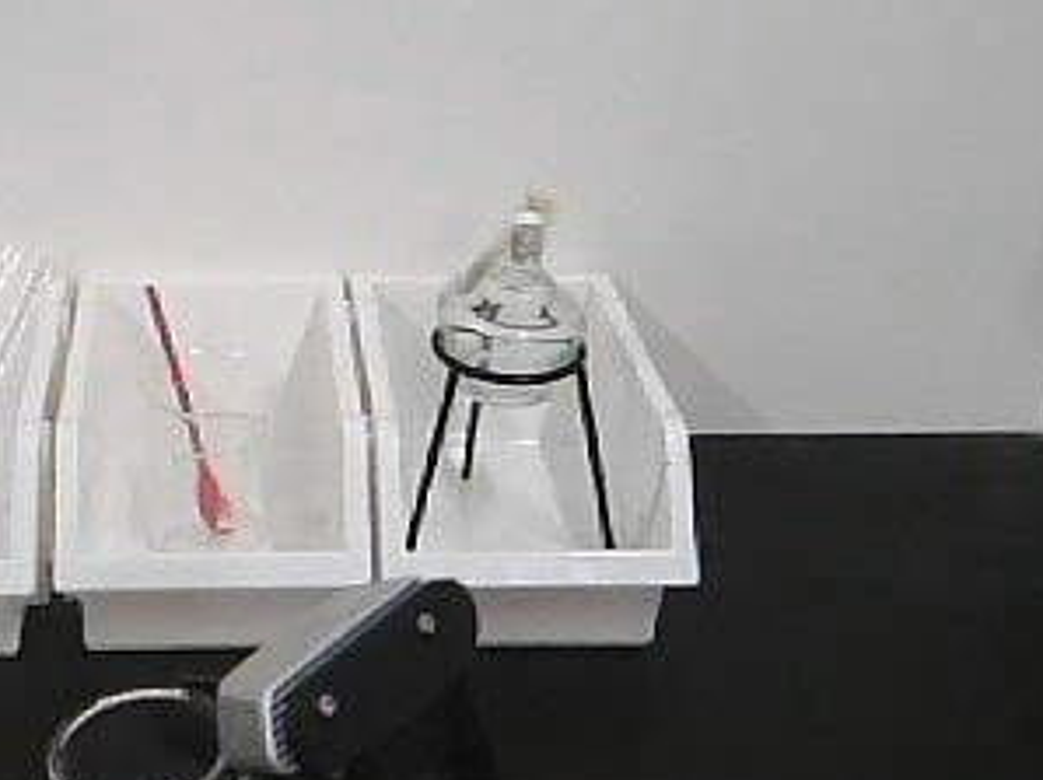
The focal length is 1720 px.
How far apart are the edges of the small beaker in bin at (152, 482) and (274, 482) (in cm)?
7.0
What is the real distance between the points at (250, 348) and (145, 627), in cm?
21.5
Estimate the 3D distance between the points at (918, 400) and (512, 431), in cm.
26.0
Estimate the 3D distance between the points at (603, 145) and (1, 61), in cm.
34.4
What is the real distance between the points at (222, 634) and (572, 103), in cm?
36.0
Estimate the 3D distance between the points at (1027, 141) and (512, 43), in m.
0.32
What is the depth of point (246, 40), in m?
0.96
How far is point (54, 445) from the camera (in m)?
0.85
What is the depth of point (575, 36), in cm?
96.0
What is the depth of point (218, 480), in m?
0.97
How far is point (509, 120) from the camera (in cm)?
98.1
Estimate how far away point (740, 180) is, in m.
1.00
